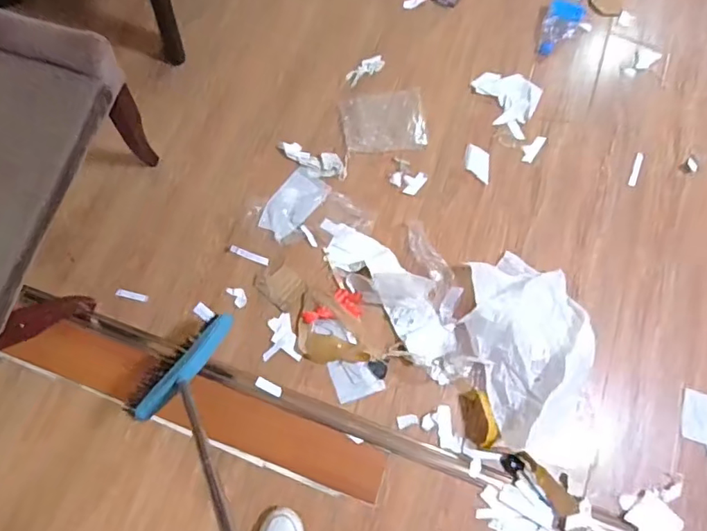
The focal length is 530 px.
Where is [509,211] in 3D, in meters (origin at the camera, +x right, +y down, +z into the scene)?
(0.371, -0.131, 1.314)

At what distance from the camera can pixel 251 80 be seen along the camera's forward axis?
4.369ft

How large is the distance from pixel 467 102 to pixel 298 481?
1004 mm

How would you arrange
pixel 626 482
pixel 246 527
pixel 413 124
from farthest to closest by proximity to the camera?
1. pixel 413 124
2. pixel 626 482
3. pixel 246 527

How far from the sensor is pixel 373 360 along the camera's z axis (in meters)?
1.17

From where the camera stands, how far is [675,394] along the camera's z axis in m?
1.25

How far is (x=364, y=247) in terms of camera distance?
120.9 centimetres

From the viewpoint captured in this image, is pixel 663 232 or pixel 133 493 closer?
pixel 133 493

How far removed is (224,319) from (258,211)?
304mm

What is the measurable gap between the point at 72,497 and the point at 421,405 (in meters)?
0.77

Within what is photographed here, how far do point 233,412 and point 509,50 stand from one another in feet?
3.84

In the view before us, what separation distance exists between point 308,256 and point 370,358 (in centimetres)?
26.7

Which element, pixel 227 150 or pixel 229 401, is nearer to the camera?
pixel 229 401

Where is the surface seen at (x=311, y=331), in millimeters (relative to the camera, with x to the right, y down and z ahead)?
(-97, 145, 1166)

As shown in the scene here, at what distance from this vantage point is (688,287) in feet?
4.37

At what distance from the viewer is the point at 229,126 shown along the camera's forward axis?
51.35 inches

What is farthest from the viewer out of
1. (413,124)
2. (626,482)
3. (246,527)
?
(413,124)

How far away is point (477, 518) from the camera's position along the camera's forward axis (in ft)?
3.68

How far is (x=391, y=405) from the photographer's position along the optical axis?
1.16 m

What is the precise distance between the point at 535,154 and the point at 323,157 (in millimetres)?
534

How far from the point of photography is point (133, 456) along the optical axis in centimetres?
108.0

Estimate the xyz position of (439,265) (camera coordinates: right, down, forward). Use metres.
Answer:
(0.193, 0.000, 1.239)

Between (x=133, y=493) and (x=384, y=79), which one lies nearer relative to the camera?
(x=133, y=493)
